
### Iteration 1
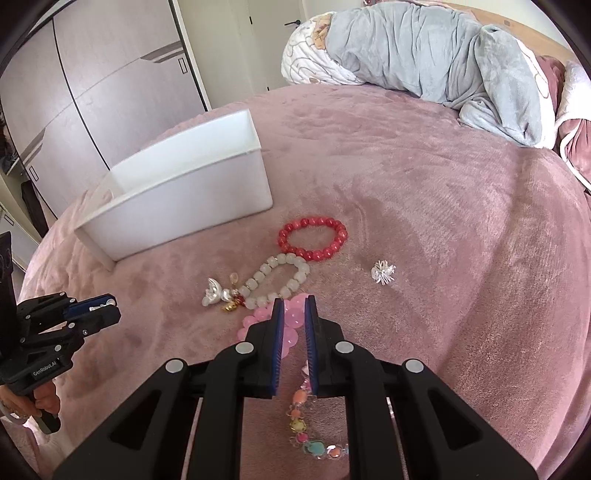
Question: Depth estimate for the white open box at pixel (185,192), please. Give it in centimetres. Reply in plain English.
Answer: The camera is 23.7 centimetres from the white open box at pixel (185,192).


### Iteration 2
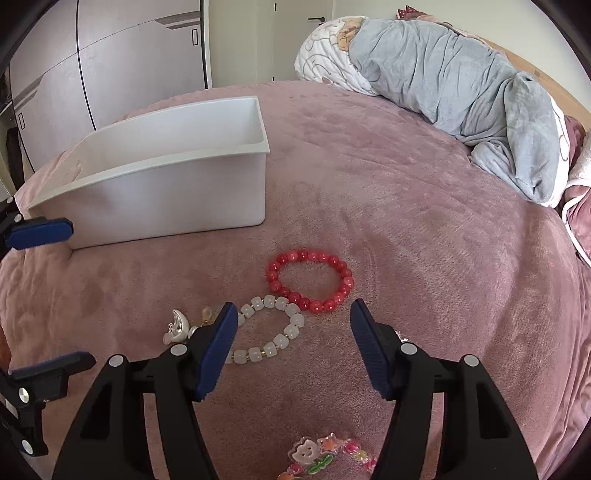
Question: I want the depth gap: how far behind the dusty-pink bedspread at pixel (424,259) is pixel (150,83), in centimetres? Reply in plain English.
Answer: Close to 83.2 centimetres.


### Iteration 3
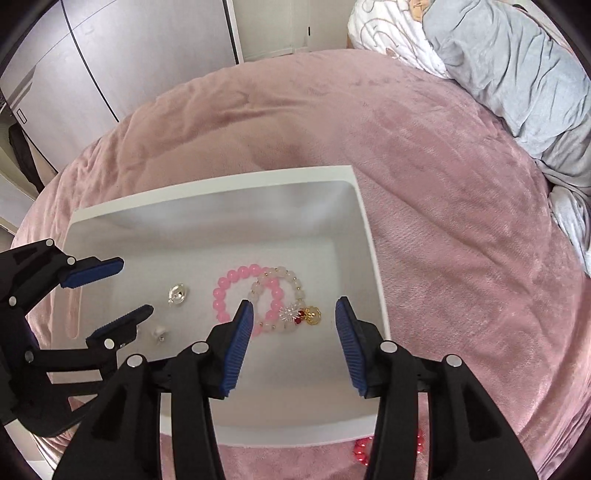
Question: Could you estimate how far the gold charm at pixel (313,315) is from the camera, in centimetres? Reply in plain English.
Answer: Depth: 21.2 centimetres.

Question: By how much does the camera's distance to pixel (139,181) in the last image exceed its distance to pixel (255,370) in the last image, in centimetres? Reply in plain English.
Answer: It's 8.0 centimetres deeper.


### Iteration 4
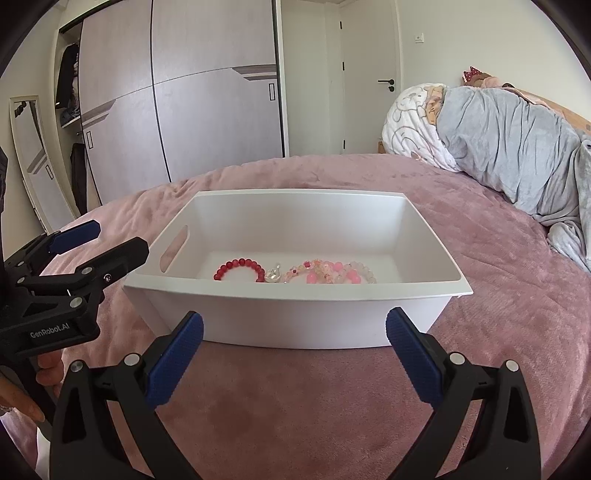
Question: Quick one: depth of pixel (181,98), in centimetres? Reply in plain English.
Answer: The camera is 118.1 centimetres from pixel (181,98).

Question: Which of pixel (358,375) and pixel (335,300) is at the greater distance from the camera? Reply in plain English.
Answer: pixel (358,375)

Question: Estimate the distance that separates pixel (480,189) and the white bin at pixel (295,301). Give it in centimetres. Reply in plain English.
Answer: ~82.0 centimetres

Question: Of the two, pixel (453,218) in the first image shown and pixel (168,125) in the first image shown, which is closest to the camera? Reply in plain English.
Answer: Pixel (453,218) in the first image shown is the nearer one.

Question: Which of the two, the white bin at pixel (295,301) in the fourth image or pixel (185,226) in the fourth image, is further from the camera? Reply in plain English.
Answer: Probably pixel (185,226) in the fourth image.

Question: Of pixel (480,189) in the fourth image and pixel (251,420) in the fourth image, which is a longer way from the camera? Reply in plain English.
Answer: The farther one is pixel (480,189) in the fourth image.

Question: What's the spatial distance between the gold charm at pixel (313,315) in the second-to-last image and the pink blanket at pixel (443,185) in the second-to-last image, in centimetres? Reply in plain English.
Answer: It comes to 26.3 centimetres.

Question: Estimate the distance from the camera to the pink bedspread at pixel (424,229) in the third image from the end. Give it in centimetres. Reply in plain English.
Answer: Somewhere near 22.8 centimetres.

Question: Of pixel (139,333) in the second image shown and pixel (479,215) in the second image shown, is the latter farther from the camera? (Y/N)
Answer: Y

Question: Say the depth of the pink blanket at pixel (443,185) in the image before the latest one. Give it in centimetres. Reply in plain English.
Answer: The depth is 27.5 centimetres.

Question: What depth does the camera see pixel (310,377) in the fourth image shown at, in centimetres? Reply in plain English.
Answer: Roughly 17.7 centimetres from the viewpoint.

